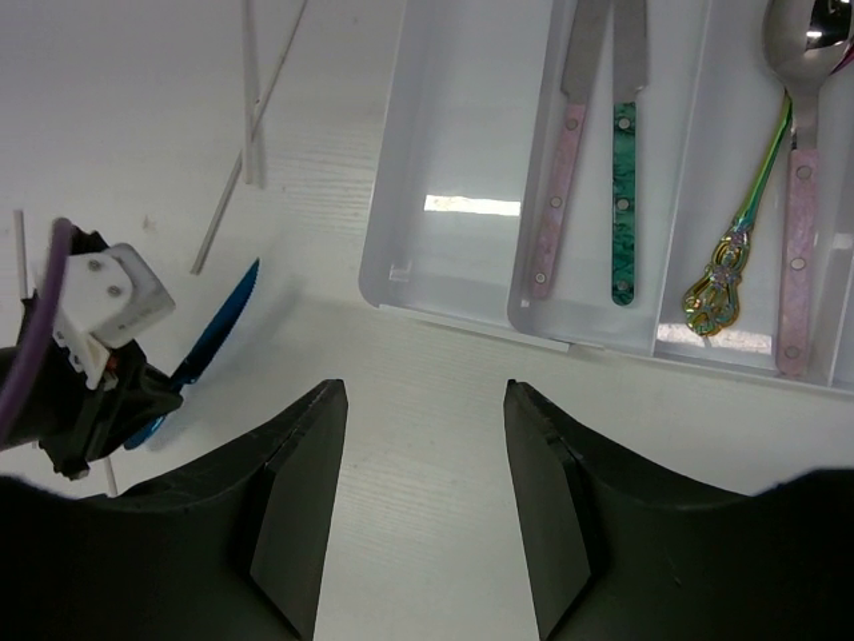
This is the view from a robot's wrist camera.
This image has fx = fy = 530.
What distance along the pointing axis separates the jaws from the white tray seen at (475,107)?

approx. 24.4 cm

Say how far the tool tip is from the blue knife.

approx. 30.1 cm

How far do the fingertips need to slide left or right to match up with the white tray seen at (475,107)?

right by 3.3 cm

